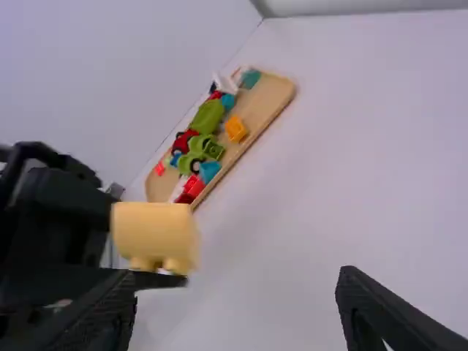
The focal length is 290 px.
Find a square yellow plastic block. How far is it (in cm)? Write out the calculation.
Location: (236, 131)
Edge pixels: (228, 136), (241, 122)
Size in the image = √((241 − 228)² + (136 − 122)²) = 19 px
True size ≈ 3.4 cm
Depth = focal length × true size / size in the image = 290 × 3.4 / 19 = 51.9 cm
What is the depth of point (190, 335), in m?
0.368
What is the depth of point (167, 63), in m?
0.743
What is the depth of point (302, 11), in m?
0.655
